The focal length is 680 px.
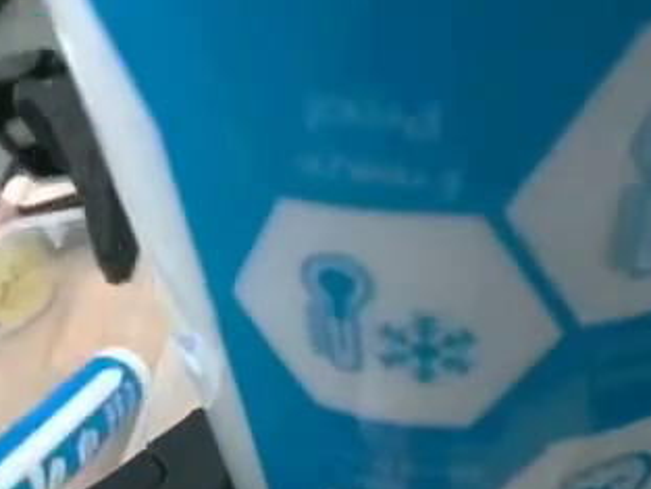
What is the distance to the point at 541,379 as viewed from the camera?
0.052 m

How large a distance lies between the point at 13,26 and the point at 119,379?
4094 millimetres

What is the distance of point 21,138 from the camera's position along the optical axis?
26.2 cm

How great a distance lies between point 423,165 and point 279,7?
1.3 cm

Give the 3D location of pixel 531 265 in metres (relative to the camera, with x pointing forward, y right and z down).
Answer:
(0.046, 0.014, 0.001)

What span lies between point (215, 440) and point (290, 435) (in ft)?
0.063

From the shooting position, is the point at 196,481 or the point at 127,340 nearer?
the point at 196,481

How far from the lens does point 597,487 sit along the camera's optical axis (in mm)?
61

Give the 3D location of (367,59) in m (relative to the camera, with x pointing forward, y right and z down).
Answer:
(0.039, 0.002, -0.011)

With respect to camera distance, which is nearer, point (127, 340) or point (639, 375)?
point (639, 375)

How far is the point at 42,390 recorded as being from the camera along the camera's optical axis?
52.8 cm

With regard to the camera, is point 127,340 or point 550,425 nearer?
point 550,425

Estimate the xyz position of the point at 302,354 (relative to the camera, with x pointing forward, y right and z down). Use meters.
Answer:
(0.053, -0.002, 0.009)

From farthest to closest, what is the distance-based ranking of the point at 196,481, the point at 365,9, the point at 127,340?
the point at 127,340
the point at 196,481
the point at 365,9

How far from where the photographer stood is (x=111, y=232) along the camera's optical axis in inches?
9.01

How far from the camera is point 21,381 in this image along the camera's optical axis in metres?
0.546

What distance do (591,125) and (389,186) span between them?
13mm

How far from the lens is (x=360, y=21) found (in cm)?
3.8

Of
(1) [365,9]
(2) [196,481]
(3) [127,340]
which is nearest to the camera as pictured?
(1) [365,9]

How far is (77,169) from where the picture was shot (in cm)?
24.3

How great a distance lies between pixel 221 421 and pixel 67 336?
0.538 meters

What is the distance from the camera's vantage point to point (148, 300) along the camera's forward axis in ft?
1.861
